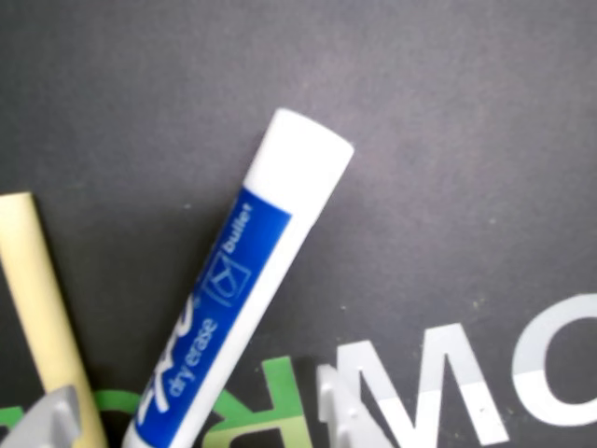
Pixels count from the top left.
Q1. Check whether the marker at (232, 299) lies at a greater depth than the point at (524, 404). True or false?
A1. False.

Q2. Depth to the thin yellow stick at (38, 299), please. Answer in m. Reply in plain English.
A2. In camera coordinates, the thin yellow stick at (38, 299) has a depth of 0.082m.

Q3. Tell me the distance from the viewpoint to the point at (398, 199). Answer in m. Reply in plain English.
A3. From the viewpoint of this photo, the point at (398, 199) is 0.079m away.

